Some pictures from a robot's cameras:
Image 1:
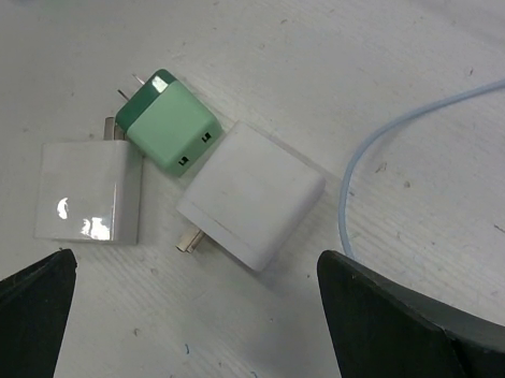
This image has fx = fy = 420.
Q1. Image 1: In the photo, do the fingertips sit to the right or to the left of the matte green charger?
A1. right

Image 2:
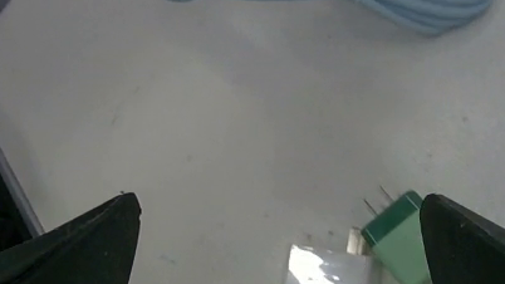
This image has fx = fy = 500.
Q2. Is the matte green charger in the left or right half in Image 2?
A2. right

